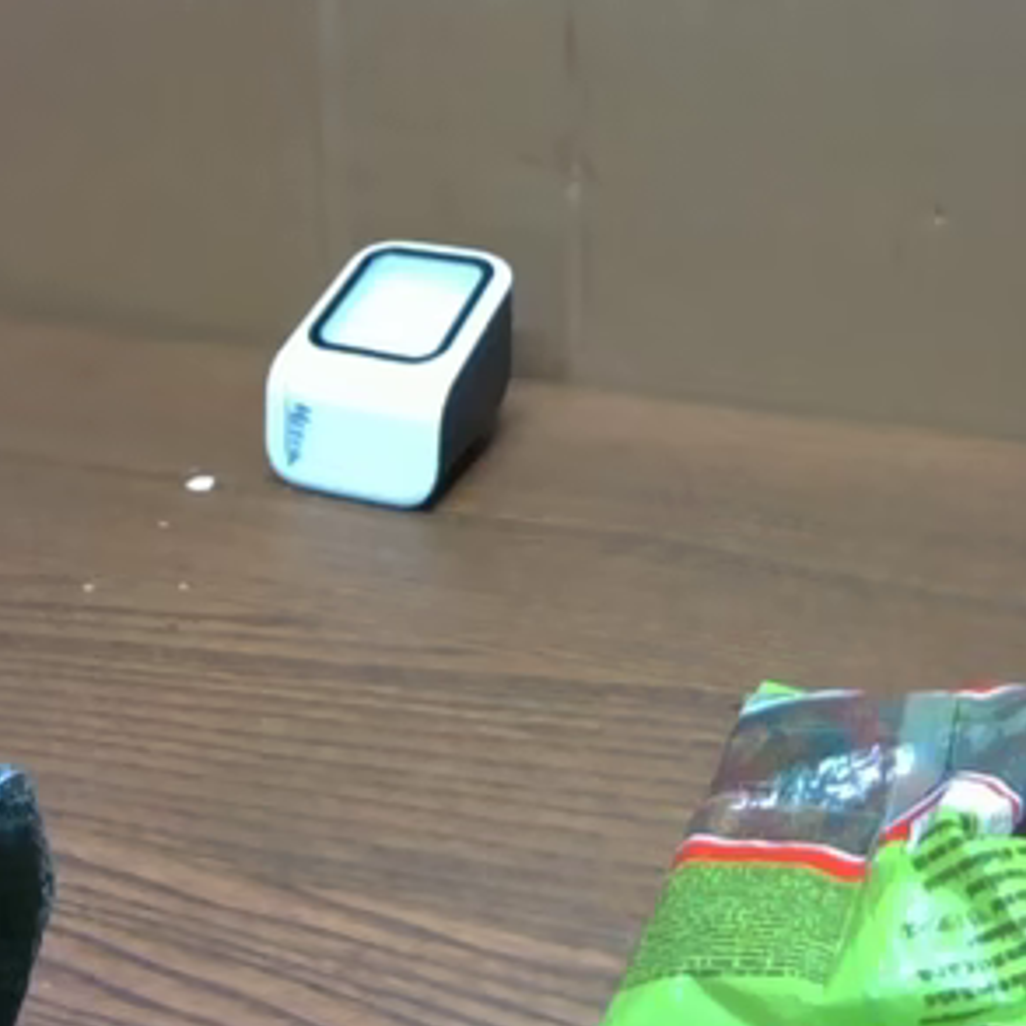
[request] Grasp planning: width of the scanner at 390,376?
[reply] approximately 110 mm
[request] how far the green packet at 950,877 from the scanner at 390,376
[reply] approximately 331 mm
[request] Which is more close to camera, the scanner at 390,376 or the green packet at 950,877?
[reply] the green packet
